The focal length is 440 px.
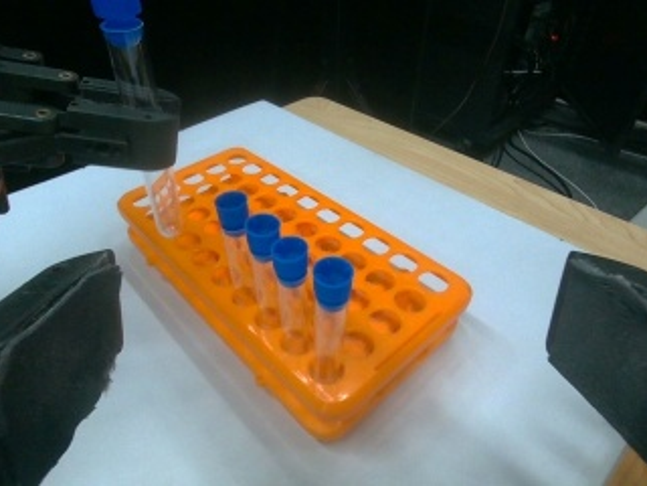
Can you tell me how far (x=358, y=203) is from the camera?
1.359 ft

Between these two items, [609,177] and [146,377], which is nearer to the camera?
[146,377]

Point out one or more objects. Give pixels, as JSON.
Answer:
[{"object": "orange rack", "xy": [306, 304]}]

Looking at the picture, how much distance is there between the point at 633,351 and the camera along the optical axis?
74 millimetres

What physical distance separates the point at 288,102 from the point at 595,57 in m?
1.119

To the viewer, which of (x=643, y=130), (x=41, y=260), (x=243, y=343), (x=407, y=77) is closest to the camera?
(x=243, y=343)

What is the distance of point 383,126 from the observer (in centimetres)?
57.7

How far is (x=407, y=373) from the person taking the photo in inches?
10.30

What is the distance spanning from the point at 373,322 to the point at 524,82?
174.2cm

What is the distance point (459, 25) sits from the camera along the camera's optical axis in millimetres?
1365

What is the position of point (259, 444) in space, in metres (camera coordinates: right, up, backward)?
(-0.035, -0.111, -0.240)

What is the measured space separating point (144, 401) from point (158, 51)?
43.44 inches

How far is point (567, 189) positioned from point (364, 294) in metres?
1.547

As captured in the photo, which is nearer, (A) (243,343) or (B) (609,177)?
(A) (243,343)

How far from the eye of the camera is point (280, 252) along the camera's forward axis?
190 millimetres

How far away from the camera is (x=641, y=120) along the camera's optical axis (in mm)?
1876

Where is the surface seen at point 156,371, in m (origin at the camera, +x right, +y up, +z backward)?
(-0.106, -0.082, -0.271)

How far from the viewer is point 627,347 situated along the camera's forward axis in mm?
75
